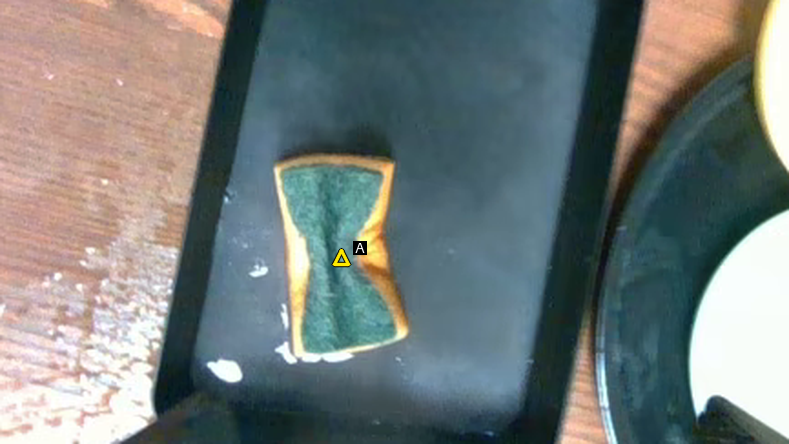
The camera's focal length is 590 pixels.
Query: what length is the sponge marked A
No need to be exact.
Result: 4 inches
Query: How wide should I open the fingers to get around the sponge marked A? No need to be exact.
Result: 2 inches
